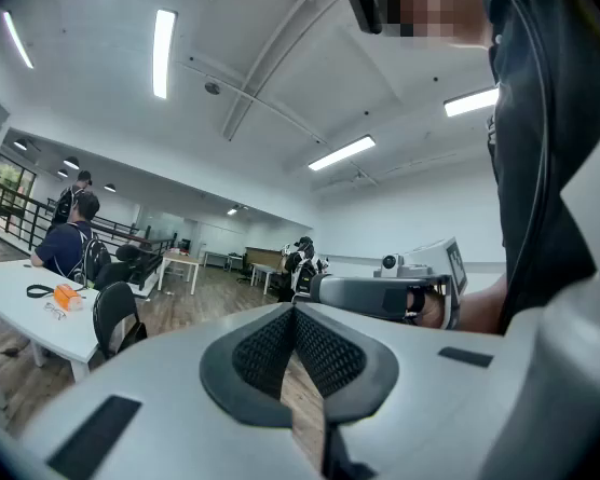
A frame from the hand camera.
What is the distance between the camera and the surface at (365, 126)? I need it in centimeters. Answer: 203.7 centimeters
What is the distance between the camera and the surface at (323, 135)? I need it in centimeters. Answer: 257.1 centimeters
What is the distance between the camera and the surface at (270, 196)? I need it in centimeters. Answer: 356.4 centimeters
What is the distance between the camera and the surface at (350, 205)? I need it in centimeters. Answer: 369.1 centimeters
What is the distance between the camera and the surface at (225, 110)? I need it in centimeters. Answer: 223.6 centimeters
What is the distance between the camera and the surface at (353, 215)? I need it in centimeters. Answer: 359.1 centimeters
